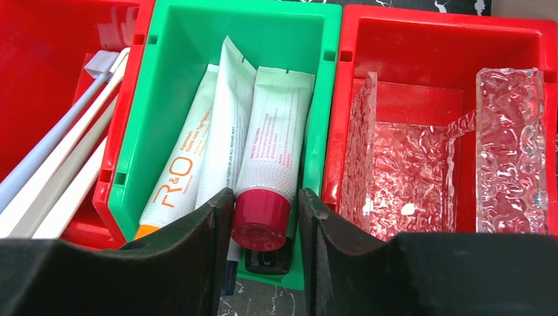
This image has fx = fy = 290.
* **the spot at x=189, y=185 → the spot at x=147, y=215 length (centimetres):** 3.0
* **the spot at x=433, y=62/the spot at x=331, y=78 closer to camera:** spot at x=331, y=78
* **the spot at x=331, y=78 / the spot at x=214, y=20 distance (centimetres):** 9.0
